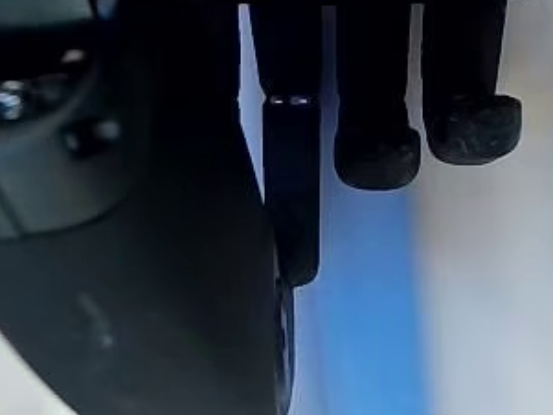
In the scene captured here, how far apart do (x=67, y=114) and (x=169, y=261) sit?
1.8cm

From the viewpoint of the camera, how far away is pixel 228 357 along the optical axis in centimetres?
7.0

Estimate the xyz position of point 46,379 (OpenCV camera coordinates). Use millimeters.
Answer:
(-25, 18, 65)

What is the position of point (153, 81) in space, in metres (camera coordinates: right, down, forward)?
(-0.012, -0.012, 0.054)

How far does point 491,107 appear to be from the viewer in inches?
4.05

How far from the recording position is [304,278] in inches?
5.17

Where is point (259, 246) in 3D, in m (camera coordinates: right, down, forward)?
(-0.002, 0.005, 0.071)

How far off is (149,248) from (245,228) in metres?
0.01

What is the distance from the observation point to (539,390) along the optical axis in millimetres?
144

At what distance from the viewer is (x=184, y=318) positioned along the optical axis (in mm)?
63

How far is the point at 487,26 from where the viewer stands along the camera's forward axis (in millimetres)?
103

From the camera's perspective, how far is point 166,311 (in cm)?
6.1

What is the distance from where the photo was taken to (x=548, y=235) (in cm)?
12.8

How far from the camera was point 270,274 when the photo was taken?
0.07 metres

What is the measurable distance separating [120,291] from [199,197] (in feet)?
0.04
